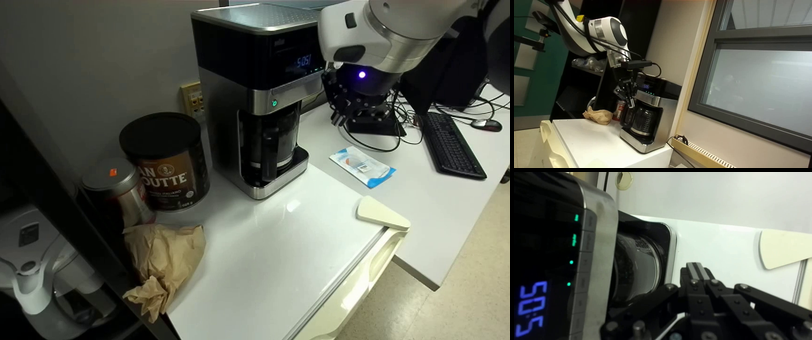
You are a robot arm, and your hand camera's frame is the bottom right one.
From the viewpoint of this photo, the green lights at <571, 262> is 0.13 m away.
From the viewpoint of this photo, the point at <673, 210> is 0.52 m away.
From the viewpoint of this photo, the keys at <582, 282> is 0.14 m away.
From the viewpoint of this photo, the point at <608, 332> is 0.08 m away.
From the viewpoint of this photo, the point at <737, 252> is 0.34 m away.
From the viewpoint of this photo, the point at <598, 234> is 0.15 m away.
